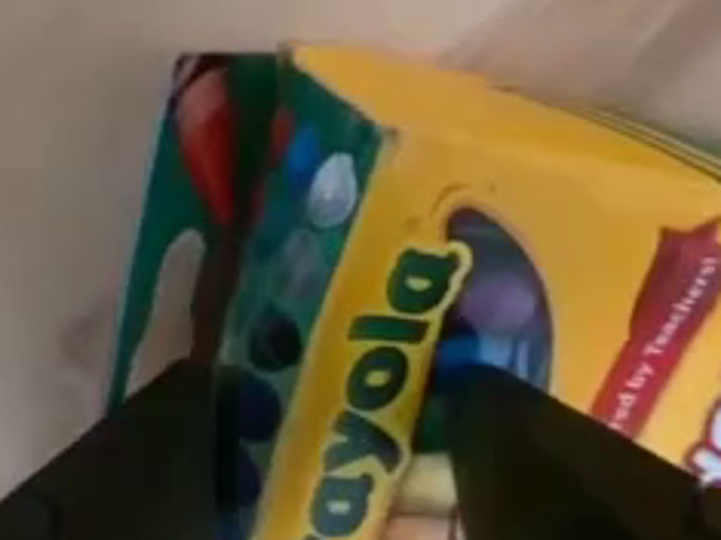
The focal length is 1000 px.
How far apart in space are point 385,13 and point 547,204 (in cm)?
2.5

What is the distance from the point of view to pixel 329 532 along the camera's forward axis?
0.099 metres

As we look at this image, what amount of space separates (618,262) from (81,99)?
0.180ft

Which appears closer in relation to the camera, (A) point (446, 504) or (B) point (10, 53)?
(B) point (10, 53)

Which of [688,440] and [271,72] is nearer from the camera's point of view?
[271,72]

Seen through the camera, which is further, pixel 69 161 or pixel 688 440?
pixel 688 440

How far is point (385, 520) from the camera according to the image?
10.2cm

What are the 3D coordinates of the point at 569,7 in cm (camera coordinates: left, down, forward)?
(-2.2, -2.8, 11.0)

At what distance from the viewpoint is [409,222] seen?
0.291 feet

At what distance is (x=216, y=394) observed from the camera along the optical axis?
97 mm

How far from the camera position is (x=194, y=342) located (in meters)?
0.105

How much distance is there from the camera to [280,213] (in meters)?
0.093

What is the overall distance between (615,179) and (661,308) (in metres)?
0.017

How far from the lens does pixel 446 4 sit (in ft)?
0.339

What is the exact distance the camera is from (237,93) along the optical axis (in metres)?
0.096

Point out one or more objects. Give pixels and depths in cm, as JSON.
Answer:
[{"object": "yellow-green crayon box", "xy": [578, 369], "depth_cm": 10.6}]

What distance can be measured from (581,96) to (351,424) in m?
0.048

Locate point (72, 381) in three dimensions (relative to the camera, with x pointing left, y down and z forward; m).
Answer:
(0.031, 0.012, 0.104)
